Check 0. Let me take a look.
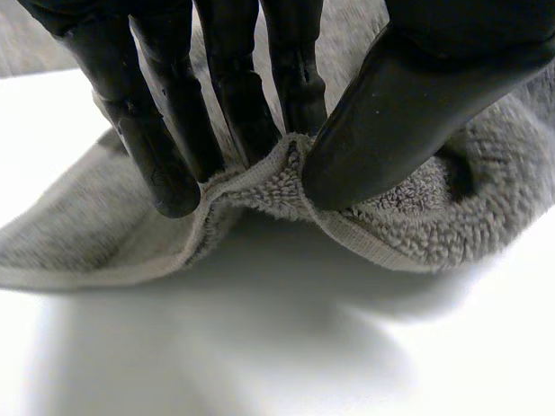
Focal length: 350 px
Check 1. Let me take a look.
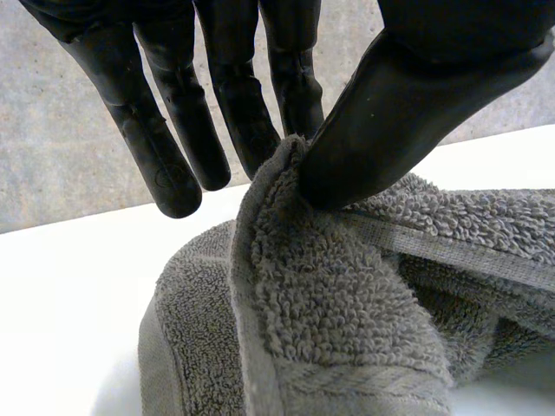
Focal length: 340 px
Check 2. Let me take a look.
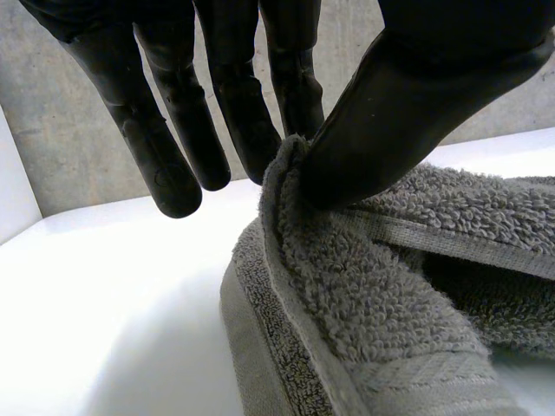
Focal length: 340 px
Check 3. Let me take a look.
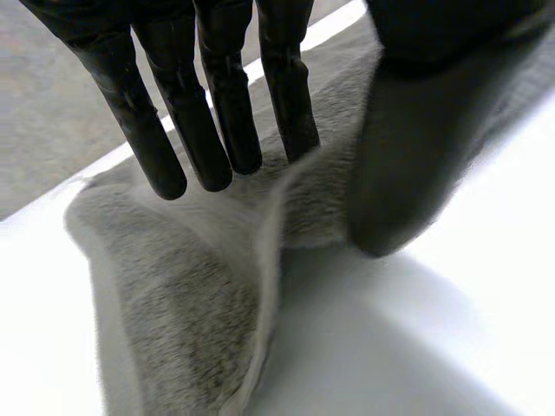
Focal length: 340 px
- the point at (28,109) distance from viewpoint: 512 mm
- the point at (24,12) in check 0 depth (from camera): 557 mm
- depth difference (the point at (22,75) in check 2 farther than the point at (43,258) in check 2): 127 mm
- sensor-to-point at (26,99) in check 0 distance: 464 mm
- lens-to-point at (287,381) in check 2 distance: 149 mm
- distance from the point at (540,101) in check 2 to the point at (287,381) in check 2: 823 mm
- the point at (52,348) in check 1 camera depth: 250 mm
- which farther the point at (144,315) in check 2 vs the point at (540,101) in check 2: the point at (540,101) in check 2
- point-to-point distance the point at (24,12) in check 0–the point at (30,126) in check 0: 309 mm
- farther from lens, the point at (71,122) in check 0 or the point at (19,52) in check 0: the point at (19,52) in check 0
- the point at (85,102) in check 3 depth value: 546 mm
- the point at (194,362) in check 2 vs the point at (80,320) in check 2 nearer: the point at (194,362) in check 2
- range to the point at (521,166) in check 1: 540 mm
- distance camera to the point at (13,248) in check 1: 468 mm
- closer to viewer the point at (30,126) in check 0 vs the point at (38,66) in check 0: the point at (30,126) in check 0
